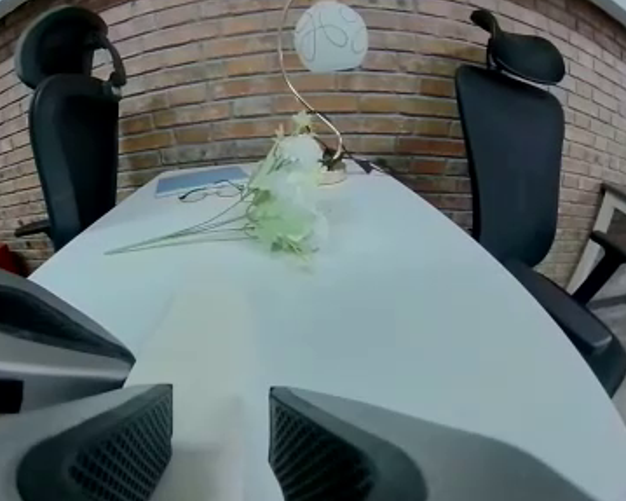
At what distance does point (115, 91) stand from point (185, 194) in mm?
279

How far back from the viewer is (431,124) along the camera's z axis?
0.776m

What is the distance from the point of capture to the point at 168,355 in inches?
5.64

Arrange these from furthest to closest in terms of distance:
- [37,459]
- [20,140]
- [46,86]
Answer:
[20,140] > [46,86] > [37,459]

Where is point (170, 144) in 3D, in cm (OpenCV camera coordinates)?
(-41.8, -33.7, 68.9)

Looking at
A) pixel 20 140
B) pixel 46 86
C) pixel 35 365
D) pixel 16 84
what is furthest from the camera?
pixel 20 140

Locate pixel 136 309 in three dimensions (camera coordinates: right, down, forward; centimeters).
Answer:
(-15.5, 5.5, 19.7)

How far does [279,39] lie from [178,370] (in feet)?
2.611

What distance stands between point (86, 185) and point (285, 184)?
1.343 feet

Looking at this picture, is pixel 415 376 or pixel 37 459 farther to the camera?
pixel 415 376

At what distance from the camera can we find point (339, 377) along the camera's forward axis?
0.545ft

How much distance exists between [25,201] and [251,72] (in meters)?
1.050

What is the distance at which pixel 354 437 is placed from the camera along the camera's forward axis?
0.221 ft

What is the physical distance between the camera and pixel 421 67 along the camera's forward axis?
0.693 metres

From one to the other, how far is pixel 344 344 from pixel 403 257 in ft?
0.489

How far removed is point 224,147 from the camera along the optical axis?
0.725m

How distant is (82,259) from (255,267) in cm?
24.3

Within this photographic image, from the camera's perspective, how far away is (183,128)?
67.6 cm

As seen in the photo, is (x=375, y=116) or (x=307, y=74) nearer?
(x=307, y=74)

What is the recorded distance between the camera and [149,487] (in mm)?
67

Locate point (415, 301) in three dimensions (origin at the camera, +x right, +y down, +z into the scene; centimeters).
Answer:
(9.3, 4.4, 24.0)

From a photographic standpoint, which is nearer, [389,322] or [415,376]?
[415,376]

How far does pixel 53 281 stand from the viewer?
21.2 cm
